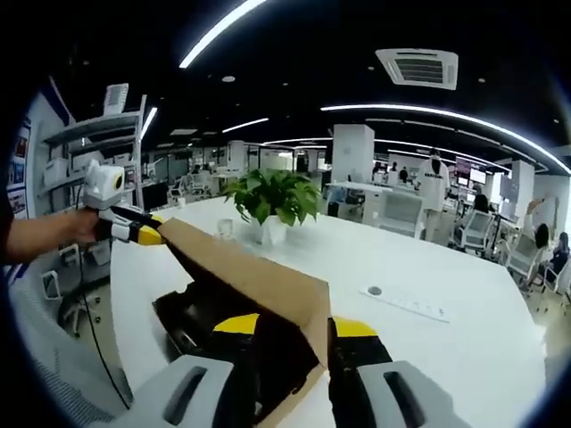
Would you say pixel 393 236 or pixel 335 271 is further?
pixel 393 236

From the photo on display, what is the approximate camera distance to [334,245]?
0.771 m

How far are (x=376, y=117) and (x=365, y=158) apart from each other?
4.227ft

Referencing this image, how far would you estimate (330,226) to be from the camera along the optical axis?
1.024m

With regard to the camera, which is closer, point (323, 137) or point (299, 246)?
point (299, 246)

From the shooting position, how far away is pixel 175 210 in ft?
4.186

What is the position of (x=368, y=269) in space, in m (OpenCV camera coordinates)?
(0.251, 0.137, 0.584)

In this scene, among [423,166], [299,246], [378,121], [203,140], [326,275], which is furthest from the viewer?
[203,140]

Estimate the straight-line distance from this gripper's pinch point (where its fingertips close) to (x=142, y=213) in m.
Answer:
0.334

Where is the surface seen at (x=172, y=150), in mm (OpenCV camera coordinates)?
(-4181, -2718, 5135)

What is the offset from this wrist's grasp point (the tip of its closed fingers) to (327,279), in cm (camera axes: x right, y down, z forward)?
(9.0, 9.5, 40.8)

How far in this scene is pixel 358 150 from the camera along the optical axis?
482.4 centimetres

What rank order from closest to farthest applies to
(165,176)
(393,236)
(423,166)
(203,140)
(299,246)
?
1. (299,246)
2. (393,236)
3. (423,166)
4. (165,176)
5. (203,140)

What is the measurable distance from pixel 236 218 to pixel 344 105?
382.9cm

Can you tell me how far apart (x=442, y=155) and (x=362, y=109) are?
329.4 cm

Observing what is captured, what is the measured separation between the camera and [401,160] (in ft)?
18.116

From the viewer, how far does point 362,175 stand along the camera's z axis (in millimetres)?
4898

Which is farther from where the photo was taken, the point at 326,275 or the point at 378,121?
the point at 378,121

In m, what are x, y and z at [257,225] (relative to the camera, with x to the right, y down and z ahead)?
(-0.142, -0.014, 0.736)

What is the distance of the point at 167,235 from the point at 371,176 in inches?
226.38

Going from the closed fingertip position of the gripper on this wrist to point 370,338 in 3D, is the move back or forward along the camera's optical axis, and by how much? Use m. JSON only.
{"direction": "back", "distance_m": 0.048}

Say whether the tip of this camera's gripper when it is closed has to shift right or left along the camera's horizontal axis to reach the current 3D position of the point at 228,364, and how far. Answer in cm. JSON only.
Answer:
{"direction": "left", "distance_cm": 3.4}

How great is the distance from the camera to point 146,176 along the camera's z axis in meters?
4.626

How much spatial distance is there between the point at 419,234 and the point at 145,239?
2.047 metres

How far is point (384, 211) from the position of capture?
1.770m

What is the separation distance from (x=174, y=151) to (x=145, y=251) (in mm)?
6379

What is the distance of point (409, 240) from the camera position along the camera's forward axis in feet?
2.776
